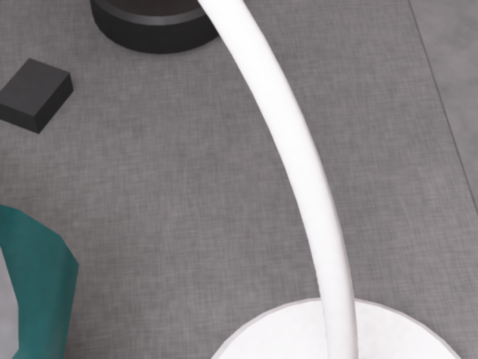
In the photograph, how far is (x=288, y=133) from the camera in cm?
35.2

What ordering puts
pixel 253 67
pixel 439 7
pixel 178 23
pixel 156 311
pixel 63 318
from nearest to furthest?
pixel 253 67 → pixel 63 318 → pixel 156 311 → pixel 178 23 → pixel 439 7

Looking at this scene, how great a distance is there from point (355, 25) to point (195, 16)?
0.12 metres

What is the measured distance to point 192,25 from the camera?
2.128 feet

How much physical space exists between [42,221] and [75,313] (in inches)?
2.73

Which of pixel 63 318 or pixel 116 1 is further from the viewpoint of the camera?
pixel 116 1

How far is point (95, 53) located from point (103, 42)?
12mm

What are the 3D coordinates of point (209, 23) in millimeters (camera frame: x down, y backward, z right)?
(-107, -657, -20)

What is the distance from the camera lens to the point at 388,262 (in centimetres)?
56.0

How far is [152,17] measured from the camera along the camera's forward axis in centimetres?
64.2

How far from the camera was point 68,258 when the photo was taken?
15.54 inches

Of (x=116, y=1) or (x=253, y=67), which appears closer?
(x=253, y=67)

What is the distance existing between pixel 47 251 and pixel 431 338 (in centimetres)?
22.7

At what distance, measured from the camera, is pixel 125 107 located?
639mm

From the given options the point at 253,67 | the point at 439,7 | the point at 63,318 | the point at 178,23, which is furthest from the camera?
the point at 439,7

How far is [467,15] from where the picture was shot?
179.8cm

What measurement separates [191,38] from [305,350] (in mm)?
250

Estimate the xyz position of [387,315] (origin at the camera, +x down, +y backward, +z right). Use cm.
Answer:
(7.3, -51.8, 8.0)

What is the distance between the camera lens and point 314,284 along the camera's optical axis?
552 millimetres

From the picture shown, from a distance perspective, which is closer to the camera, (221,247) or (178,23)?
(221,247)

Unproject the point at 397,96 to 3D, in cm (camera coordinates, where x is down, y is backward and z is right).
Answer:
(-5.6, -64.2, 10.6)

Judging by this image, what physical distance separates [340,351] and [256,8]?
0.34m

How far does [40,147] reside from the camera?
0.62m
